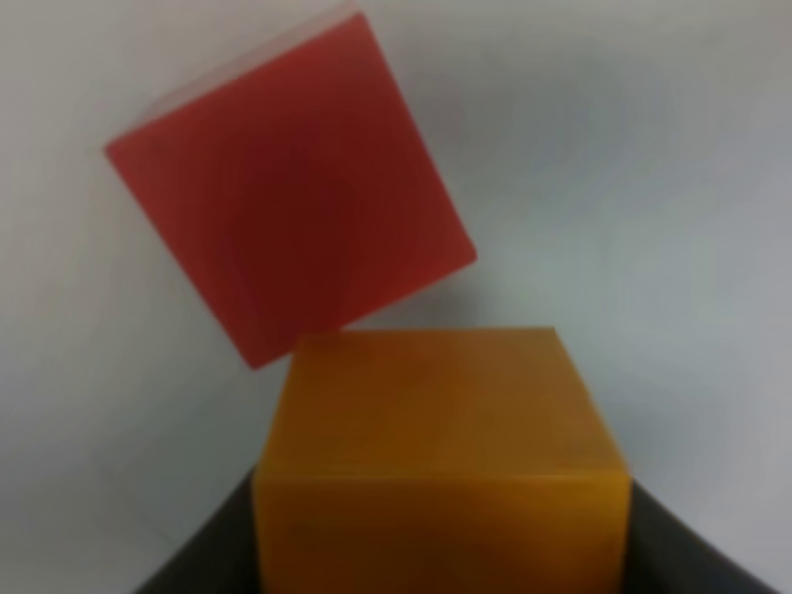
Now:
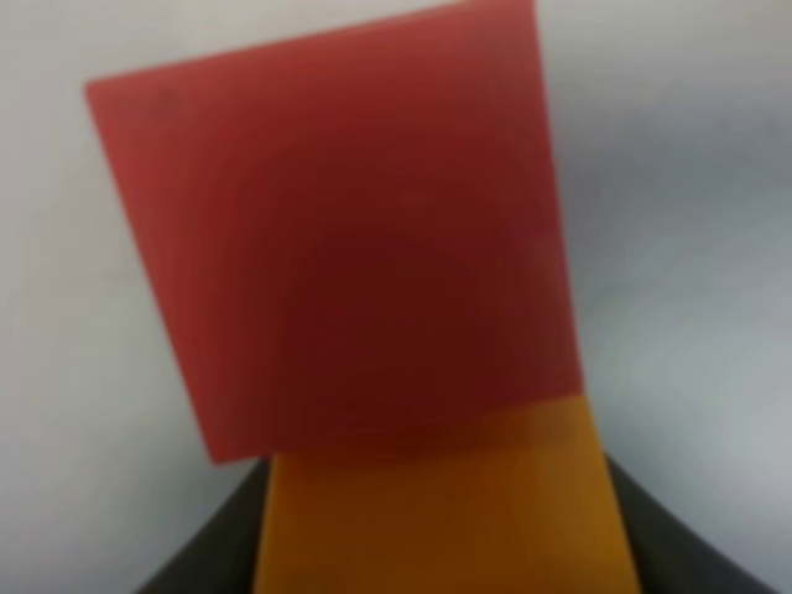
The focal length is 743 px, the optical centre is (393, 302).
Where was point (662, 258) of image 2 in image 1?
[491, 169]
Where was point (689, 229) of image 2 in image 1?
[511, 149]
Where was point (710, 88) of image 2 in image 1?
[527, 42]
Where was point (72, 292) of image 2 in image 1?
[29, 169]
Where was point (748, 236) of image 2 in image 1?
[552, 157]
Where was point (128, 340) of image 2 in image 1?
[73, 212]
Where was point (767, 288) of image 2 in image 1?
[565, 197]
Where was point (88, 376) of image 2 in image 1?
[39, 240]
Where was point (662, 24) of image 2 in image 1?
out of view
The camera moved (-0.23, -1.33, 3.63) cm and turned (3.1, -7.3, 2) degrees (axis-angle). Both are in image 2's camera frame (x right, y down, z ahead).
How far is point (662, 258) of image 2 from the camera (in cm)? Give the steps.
Same point in image 1: (491, 169)
Lens distortion: small
Corrected for the turn = (491, 169) rotated by (-3.1, 7.3, -2) degrees = (584, 202)
Parallax in x = 584 − 662 = -78 px
Pixels from centre = 584 − 393 = 191 px
Depth = (focal length × move right − pixels from centre × move ahead) ÷ parallax = (743 × (-0.23) − 191 × 3.63) ÷ (-78) = (-170.89 − 693.33) ÷ (-78) = -864.22 ÷ (-78) = 11.1 cm
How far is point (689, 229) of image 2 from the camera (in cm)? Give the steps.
Same point in image 1: (511, 149)
Lens distortion: small
Corrected for the turn = (511, 149) rotated by (-3.1, 7.3, -2) degrees = (604, 181)
Parallax in x = 604 − 689 = -85 px
Pixels from centre = 604 − 393 = 211 px
Depth = (focal length × move right − pixels from centre × move ahead) ÷ parallax = (743 × (-0.23) − 211 × 3.63) ÷ (-85) = (-170.89 − 765.93) ÷ (-85) = -936.82 ÷ (-85) = 11.0 cm
